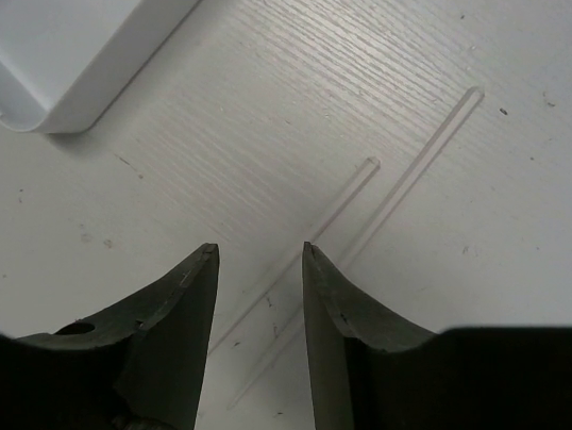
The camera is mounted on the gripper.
From the look of it, the point at x=490, y=59 is two hundred seven millimetres from the camera.
In camera coordinates, the point at x=199, y=135 has a depth of two hundred thirty-five millimetres.
Straight-line distance, the point at x=490, y=59 to the point at x=206, y=64: one hundred forty-eight millimetres.
The z-distance from the camera to the point at x=387, y=265 is two hundred thirty-two millimetres.
Measured from the camera, the point at x=456, y=83 is two hundred eleven millimetres away.
The point at x=537, y=22 appears at a camera distance of two hundred one millimetres.
From the point at x=456, y=83 to the point at x=537, y=22 it is forty-six millimetres.
